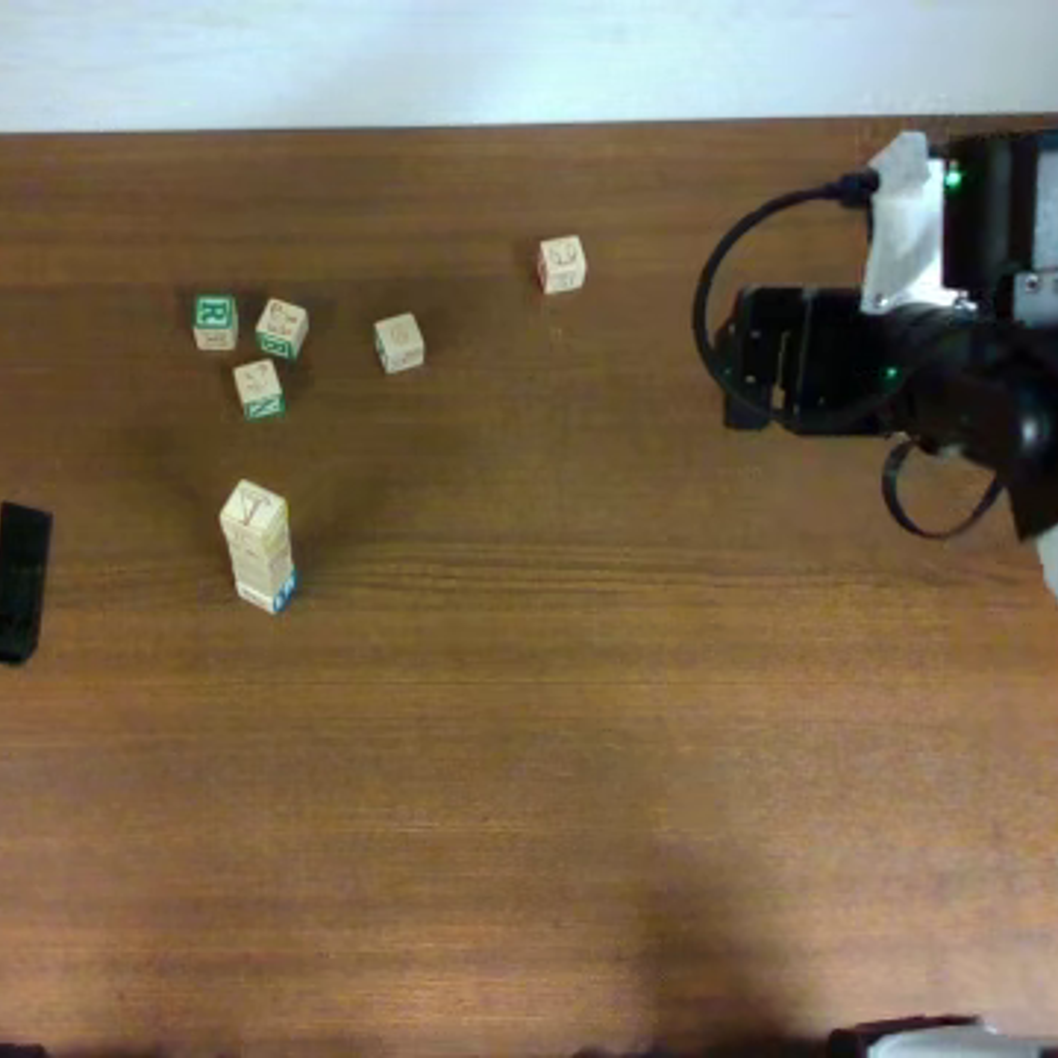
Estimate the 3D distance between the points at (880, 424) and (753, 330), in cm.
7.3
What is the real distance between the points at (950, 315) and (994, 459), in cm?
11.5
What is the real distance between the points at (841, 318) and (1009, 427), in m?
0.160
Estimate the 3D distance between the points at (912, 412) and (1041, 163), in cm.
12.6
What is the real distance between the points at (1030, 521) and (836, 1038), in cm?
37.8
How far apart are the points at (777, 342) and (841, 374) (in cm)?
3.3
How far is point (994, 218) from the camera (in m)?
0.504
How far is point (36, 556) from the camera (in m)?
0.557
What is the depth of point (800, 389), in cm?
61.1
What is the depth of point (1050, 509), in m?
0.461
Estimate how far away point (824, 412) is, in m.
0.616
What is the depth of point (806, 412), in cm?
61.4
